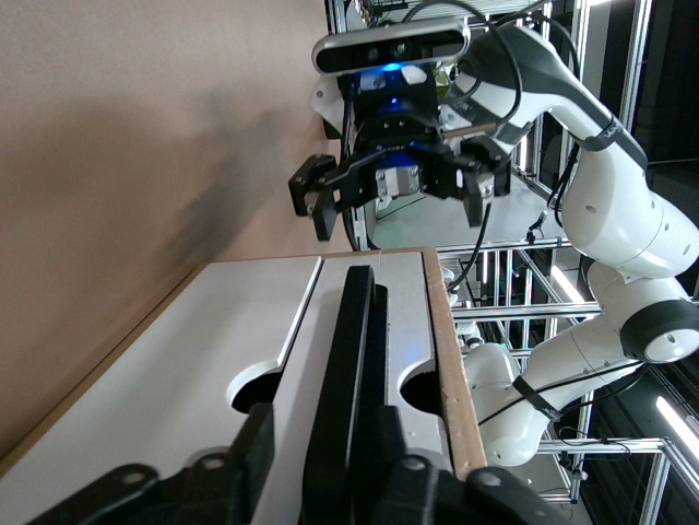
Estimate the distance that separates the handle at <347, 350> and point <567, 335>. Measure in millimetres.
=> 727
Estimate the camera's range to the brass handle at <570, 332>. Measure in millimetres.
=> not in view
Check whether the distance from the camera to point <656, 281> exceeds 400 mm.
=> yes
Depth of point <269, 23> from the viewer in millimetres?
=> 652
